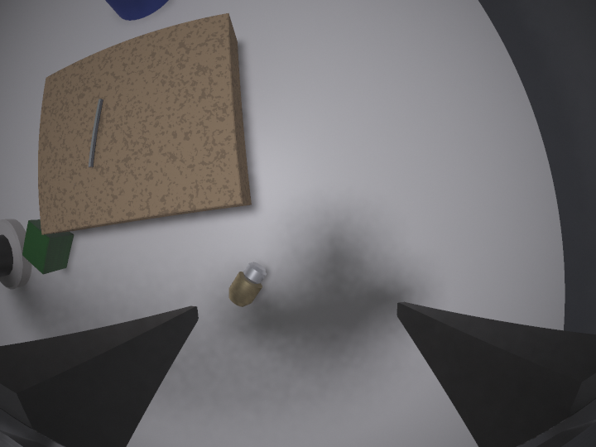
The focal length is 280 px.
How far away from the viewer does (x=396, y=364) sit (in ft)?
0.827

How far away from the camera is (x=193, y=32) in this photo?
18.3 centimetres

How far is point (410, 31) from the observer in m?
0.235

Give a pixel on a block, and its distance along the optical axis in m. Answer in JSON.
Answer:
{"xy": [46, 248], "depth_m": 0.195}

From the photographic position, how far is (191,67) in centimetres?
18.4

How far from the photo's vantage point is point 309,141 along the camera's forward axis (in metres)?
0.238

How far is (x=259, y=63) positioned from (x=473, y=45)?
0.816 ft

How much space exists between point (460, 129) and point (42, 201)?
0.414m

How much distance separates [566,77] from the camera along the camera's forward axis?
0.210 m

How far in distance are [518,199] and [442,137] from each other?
0.122 metres

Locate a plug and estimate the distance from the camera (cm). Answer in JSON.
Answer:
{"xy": [247, 285], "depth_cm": 21.9}

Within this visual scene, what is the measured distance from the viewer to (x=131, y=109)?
184 millimetres

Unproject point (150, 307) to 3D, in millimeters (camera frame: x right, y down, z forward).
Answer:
(-145, 82, 241)

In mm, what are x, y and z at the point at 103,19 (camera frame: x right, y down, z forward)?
(-239, -251, 222)

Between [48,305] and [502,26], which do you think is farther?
[502,26]

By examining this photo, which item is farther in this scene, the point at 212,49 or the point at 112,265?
the point at 112,265

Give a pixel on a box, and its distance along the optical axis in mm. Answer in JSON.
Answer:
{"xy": [145, 130], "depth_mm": 186}

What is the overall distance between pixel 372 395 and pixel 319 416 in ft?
0.200

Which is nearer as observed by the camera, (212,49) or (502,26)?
(212,49)

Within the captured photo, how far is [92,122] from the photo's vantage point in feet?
0.602
